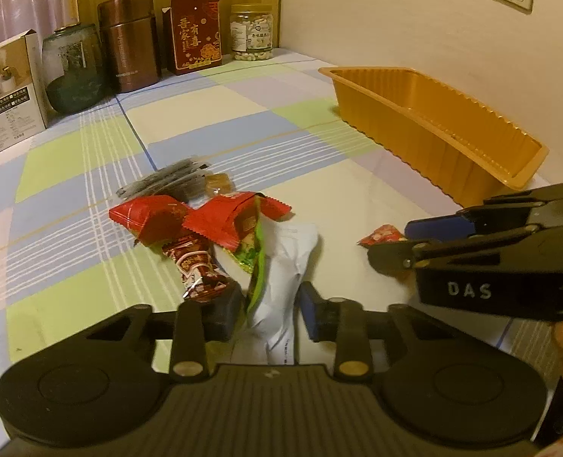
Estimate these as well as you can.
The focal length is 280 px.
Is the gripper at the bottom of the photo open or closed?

It is mostly closed, with its jaws close together around an item.

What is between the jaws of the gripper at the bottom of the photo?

A shiny silver and green wrapped item is between the jaws.

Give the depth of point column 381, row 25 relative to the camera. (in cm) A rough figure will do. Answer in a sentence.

The depth is 43cm.

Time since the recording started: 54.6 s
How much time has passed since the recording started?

54.6 s

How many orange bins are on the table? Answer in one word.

One

